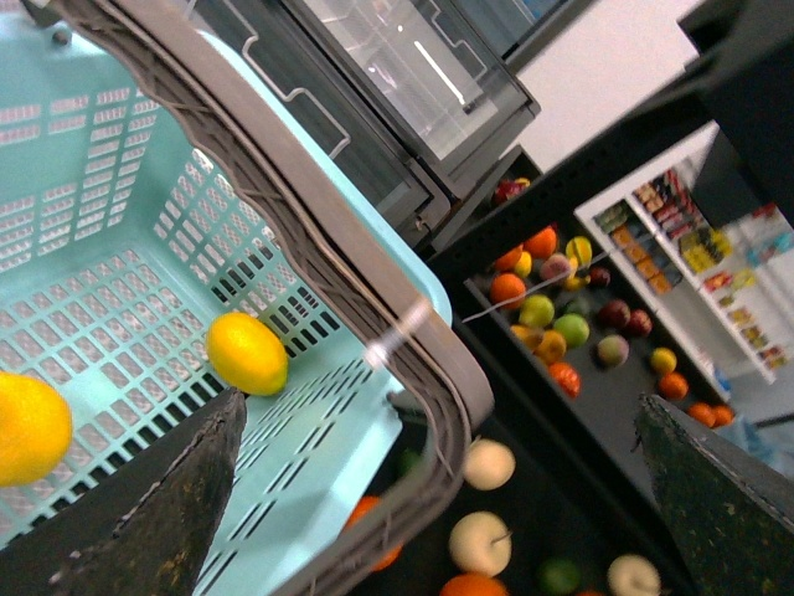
**Question:** Is 30 cm more than the distance from the fingertips to the basket at (x=112, y=211)? True or false?
**Answer:** False

**Question:** how far sideways is the lemon at (x=247, y=353) from the tool tip
**Answer:** For the lemon at (x=247, y=353): 13.2 cm left.

**Question:** Along the approach direction, how far is the lemon at (x=247, y=353) past the fingertips?
**Answer:** The lemon at (x=247, y=353) is 25.9 cm ahead.

